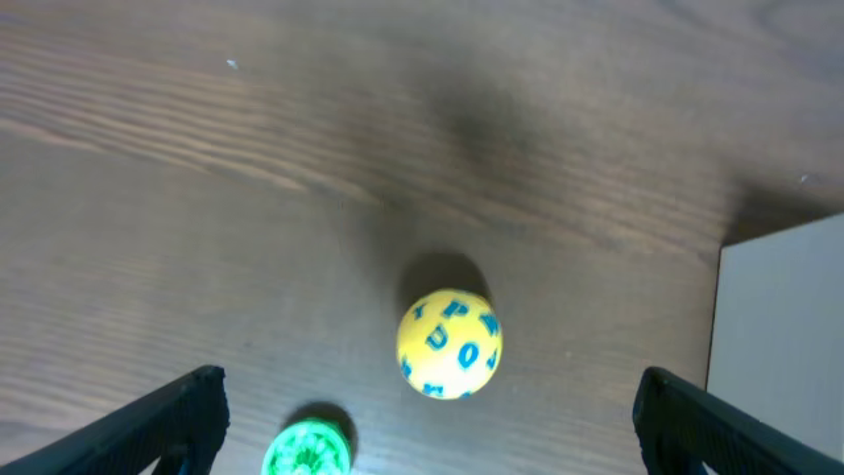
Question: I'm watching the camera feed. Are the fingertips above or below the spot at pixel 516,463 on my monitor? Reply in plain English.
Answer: The fingertips appear above the spot at pixel 516,463 in the frame.

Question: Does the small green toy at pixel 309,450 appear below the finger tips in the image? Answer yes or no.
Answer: Yes.

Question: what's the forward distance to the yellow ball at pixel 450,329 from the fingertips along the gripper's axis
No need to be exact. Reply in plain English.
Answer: Along where the gripper points, the separation between its tips and the yellow ball at pixel 450,329 is 0.12 m.

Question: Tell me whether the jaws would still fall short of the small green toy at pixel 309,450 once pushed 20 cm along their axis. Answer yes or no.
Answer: no

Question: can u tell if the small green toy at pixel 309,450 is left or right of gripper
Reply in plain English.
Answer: Horizontally, the small green toy at pixel 309,450 is offset from the gripper to the left.

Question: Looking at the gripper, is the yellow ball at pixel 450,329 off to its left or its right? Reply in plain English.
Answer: To line up with the yellow ball at pixel 450,329, the gripper must shift right.

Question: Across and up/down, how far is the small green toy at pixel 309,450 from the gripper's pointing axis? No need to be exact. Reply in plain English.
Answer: The alignment correction needed for the small green toy at pixel 309,450 in gripper coordinates is 0.07 m left and 0.16 m down.

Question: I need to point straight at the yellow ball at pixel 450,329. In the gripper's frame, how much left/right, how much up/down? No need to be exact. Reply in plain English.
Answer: The sideways and vertical offset from the gripper's axis to the yellow ball at pixel 450,329 is 0.01 m right and 0.08 m down.

